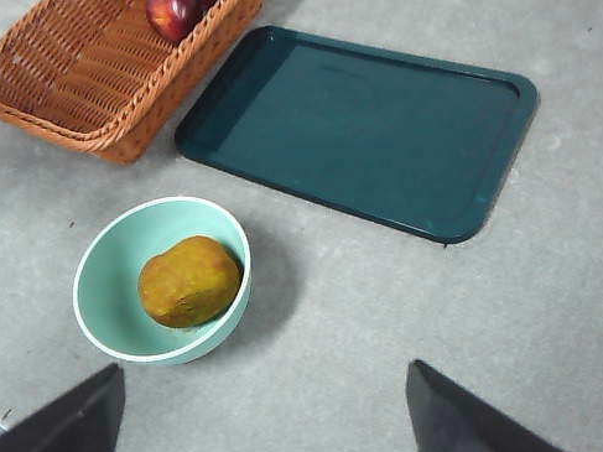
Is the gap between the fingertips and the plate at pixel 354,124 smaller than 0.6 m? Yes
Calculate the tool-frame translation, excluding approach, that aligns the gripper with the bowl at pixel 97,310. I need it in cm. Left: 11.3 cm, down: 10.4 cm
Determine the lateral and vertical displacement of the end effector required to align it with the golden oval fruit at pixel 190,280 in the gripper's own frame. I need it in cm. Left: 5.0 cm, down: 8.1 cm
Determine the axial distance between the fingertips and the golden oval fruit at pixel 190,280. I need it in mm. 228 mm
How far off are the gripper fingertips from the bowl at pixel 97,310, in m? 0.277 m
